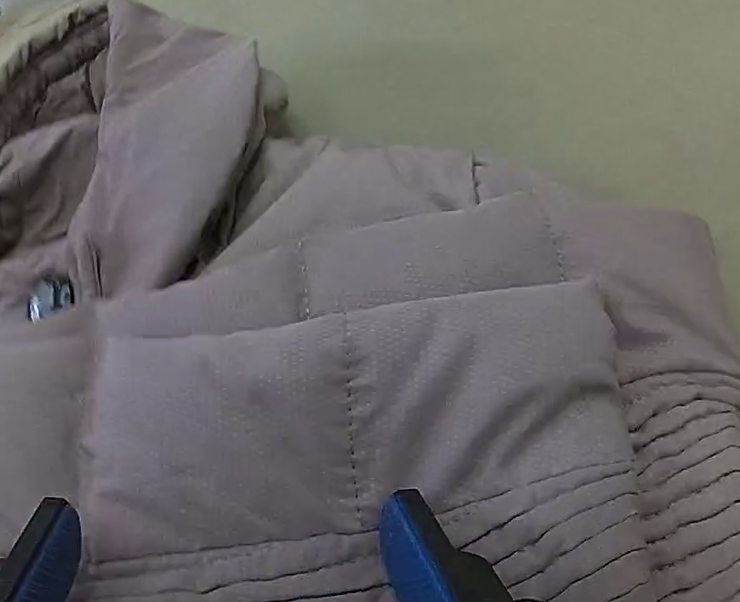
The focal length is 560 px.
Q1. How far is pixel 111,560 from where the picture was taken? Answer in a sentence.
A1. The depth of pixel 111,560 is 0.107 m.

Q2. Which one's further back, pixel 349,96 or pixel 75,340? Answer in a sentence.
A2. Of pixel 349,96 and pixel 75,340, the more remote from the camera is pixel 349,96.

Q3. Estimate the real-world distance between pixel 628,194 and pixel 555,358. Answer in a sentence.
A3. The real-world distance between pixel 628,194 and pixel 555,358 is approximately 0.125 m.

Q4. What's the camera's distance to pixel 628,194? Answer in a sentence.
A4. Pixel 628,194 lies at roughly 0.215 m from the camera.

